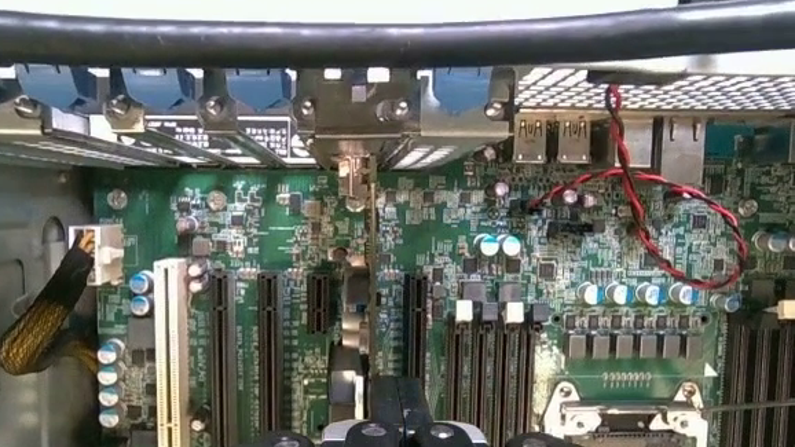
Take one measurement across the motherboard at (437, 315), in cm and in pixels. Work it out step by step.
Actual size: about 28.1 cm
Opposite edges: (99, 315), (766, 315)
Apparent size = 766 - 99 = 667 px
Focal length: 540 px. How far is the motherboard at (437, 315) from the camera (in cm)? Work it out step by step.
Distance = focal length * actual size / apparent size = 540 * 28.1 / 667 = 22.7 cm
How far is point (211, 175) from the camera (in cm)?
22.9
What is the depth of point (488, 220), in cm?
23.2
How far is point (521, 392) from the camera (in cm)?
23.4
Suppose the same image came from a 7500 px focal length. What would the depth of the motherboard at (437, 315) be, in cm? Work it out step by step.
Distance = focal length * actual size / apparent size = 7500 * 28.1 / 667 = 316.0 cm
